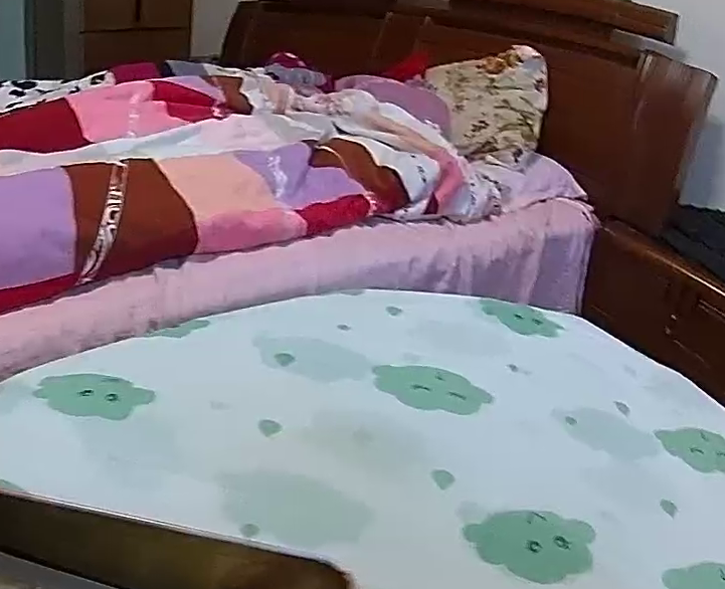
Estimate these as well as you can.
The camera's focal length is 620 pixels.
Operator: how far between the point located at (146,547) and the spot at (349,391)
Robot: Best guess: 17.6 cm.
Operator: how far is it the spot at (483,270) to the spot at (268,17)
Robot: Roughly 185.8 cm in a straight line.
Operator: what is distance of the point located at (146,547) to the camera
Robot: It's 18.1 cm away.
Operator: which one closer to camera, the spot at (349,391) or the spot at (129,311)?
Robot: I'd say the spot at (349,391).
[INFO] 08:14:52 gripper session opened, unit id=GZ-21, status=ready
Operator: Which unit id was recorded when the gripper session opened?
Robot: GZ-21
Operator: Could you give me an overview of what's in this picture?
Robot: It shows a bedroom with a pale surface in front, printed with green cloud-like shapes that have little faces. Behind it is a bed with a pink sheet, a rumpled multicoloured patchwork-style cover and a floral pillow. A dark wooden headboard stands against the wall.
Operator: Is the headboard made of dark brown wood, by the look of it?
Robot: Yes, it looks like dark brown wood.
